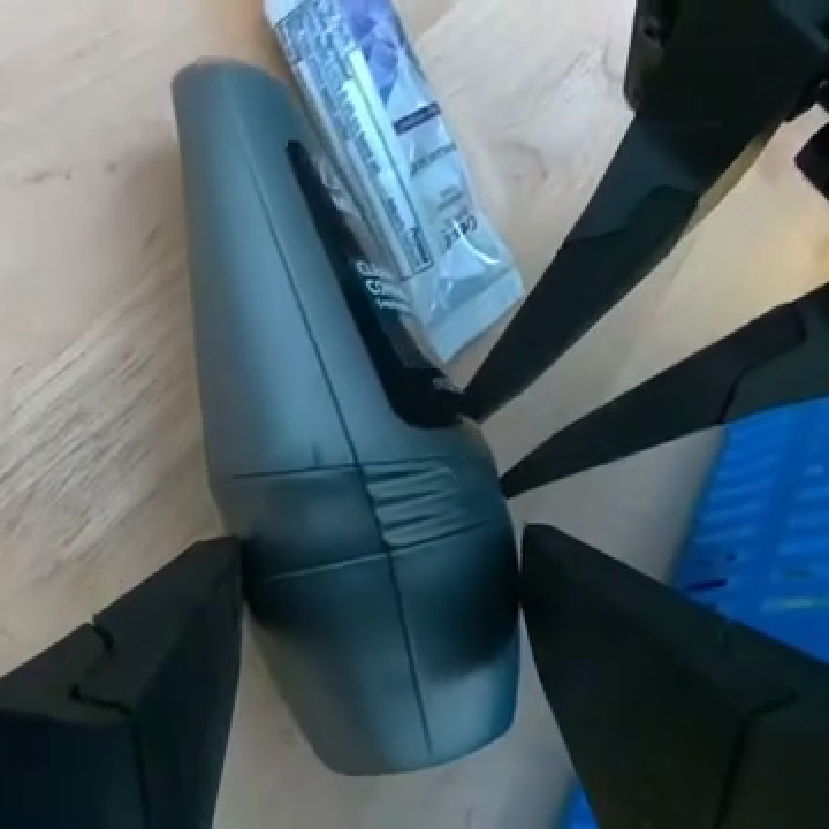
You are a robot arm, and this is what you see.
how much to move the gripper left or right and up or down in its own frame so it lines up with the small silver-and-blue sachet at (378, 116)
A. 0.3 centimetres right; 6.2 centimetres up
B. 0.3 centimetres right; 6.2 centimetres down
A. 0.3 centimetres right; 6.2 centimetres up
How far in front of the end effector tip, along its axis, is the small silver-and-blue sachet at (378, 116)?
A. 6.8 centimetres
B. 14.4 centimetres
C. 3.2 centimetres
A. 6.8 centimetres
